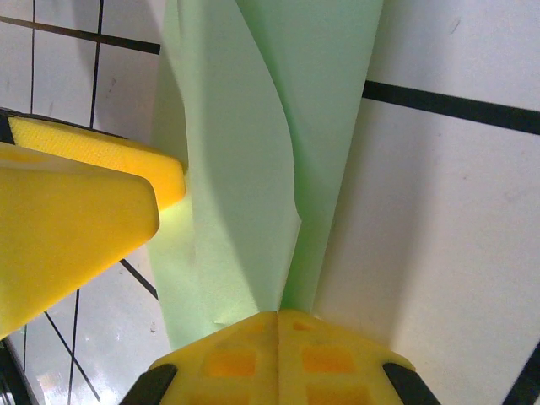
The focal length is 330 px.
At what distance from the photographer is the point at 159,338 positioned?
14.9cm

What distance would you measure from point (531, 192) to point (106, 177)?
0.086 metres

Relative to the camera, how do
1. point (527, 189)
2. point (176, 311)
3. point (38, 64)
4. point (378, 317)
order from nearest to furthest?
point (527, 189) → point (378, 317) → point (176, 311) → point (38, 64)

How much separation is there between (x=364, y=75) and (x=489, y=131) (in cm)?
3.0

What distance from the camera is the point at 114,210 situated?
75mm

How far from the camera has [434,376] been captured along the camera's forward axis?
0.074 metres

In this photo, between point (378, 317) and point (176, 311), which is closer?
point (378, 317)

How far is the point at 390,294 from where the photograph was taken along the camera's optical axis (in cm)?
8.0

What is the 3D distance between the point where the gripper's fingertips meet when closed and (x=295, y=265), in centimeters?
1.9

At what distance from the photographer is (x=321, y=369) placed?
0.231ft

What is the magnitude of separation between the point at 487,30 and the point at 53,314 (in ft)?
0.958

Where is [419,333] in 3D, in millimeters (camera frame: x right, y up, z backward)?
(34, -29, -76)

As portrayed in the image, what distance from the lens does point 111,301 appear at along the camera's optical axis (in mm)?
178

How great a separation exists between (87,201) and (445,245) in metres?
0.077

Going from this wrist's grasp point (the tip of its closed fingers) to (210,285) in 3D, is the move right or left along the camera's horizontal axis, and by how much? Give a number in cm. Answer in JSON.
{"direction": "left", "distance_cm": 2.2}

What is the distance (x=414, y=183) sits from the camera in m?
0.074

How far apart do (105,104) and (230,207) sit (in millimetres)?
106

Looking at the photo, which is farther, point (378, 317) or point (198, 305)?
point (198, 305)

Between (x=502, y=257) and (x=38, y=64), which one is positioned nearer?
(x=502, y=257)

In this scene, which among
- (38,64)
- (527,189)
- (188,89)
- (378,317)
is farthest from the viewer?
(38,64)

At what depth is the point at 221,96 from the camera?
9.9 cm

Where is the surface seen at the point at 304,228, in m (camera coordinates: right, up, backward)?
(0.009, -0.006, -0.091)

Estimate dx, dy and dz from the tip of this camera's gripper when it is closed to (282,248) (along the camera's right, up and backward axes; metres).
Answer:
(0.001, 0.023, 0.000)

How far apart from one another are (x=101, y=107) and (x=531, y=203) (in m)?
0.177

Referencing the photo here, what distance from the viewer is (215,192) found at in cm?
10.5

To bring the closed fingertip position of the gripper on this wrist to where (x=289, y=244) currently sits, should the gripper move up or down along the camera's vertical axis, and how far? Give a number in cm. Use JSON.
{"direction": "up", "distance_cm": 2.4}

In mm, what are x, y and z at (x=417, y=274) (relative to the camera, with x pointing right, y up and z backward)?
(33, -16, -75)
